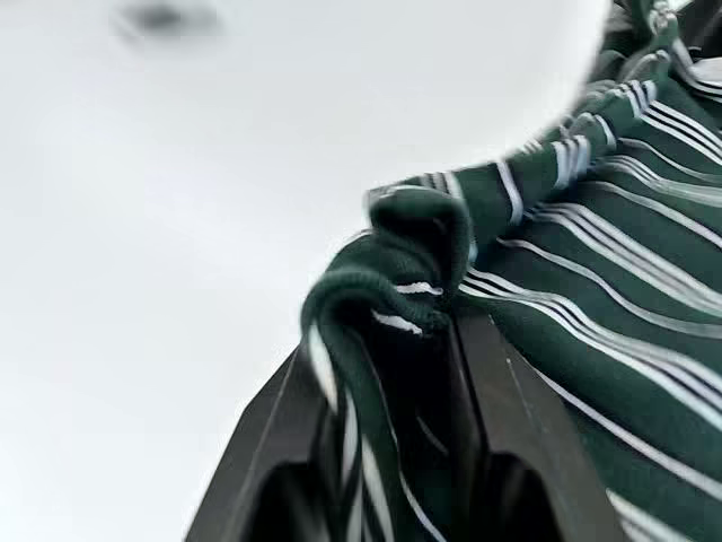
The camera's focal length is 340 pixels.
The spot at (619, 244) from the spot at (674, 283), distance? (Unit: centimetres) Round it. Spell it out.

two centimetres

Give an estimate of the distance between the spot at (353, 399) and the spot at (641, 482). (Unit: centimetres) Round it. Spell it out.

six centimetres

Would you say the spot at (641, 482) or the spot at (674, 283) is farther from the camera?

the spot at (674, 283)

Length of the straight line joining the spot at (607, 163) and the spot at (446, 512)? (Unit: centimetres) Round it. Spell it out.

twelve centimetres

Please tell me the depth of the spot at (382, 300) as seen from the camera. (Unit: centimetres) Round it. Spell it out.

seven centimetres

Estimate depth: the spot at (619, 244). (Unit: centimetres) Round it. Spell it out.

ten centimetres

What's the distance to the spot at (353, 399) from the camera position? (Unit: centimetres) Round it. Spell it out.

six centimetres

